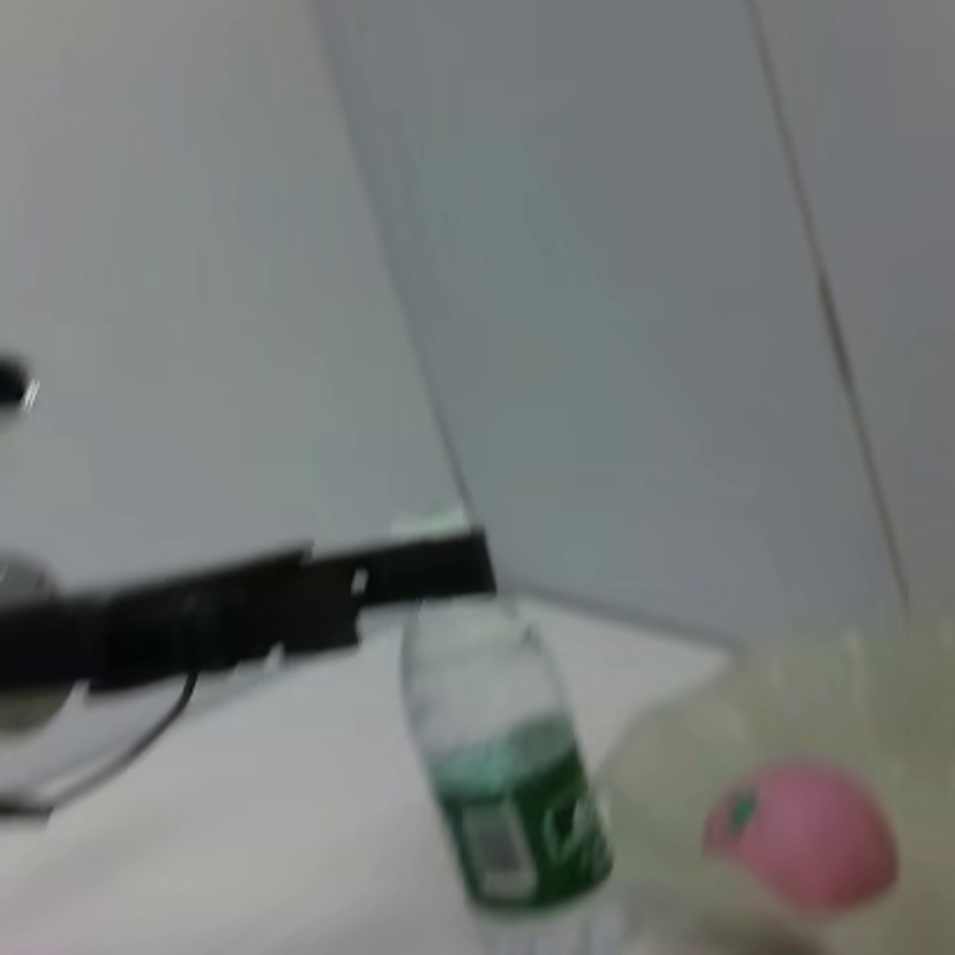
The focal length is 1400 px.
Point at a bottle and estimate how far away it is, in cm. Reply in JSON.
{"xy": [482, 681], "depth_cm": 51.0}
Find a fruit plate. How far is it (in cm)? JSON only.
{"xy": [935, 709], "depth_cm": 57.9}
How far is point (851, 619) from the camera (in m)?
0.674
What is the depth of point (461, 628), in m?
0.513
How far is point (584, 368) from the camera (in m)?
0.804
